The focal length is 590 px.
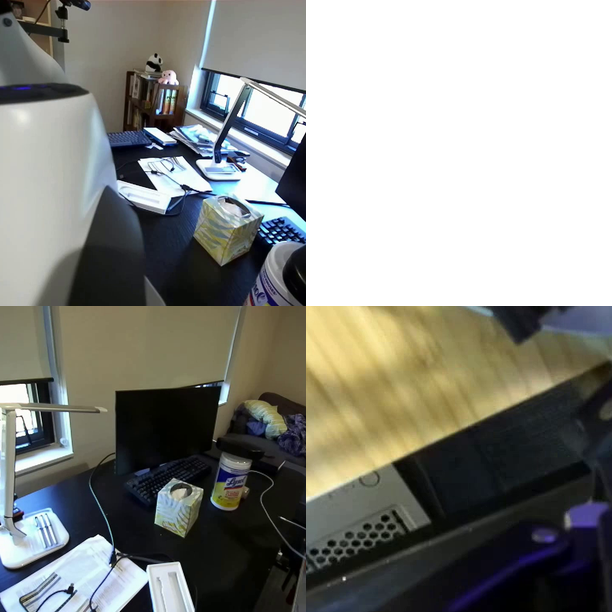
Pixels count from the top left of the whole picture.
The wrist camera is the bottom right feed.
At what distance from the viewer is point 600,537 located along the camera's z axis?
4.73 inches

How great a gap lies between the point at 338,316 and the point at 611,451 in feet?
0.327

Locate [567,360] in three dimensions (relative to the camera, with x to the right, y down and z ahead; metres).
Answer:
(0.039, -0.035, 0.208)

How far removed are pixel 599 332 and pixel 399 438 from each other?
83mm

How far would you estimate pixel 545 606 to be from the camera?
0.399ft

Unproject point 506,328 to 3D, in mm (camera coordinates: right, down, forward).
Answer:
(14, -38, 167)

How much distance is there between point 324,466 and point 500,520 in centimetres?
8.9

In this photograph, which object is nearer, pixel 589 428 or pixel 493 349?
pixel 589 428

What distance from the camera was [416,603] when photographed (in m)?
0.101

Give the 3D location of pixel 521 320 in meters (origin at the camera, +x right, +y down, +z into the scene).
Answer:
(0.018, -0.039, 0.164)

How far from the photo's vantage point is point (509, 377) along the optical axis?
211mm

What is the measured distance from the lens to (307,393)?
213 millimetres

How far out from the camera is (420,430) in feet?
0.726

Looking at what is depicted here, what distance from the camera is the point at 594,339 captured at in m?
0.203

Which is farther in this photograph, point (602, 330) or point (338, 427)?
point (338, 427)

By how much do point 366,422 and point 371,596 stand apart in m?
0.111

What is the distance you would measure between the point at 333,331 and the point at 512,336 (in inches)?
2.63

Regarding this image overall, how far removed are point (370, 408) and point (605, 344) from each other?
87 mm

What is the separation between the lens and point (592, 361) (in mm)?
208

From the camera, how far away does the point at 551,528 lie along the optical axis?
123 mm
